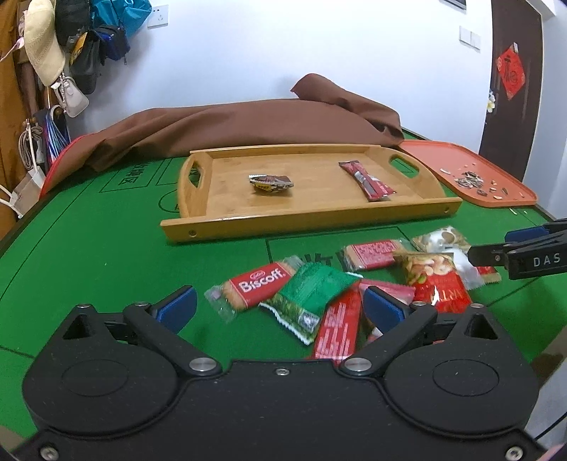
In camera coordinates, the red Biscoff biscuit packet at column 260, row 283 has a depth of 0.209 metres.
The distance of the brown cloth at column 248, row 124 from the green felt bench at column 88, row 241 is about 0.385 metres.
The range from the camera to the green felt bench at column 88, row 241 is 0.263 metres.
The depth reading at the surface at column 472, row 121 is 1.139 metres.
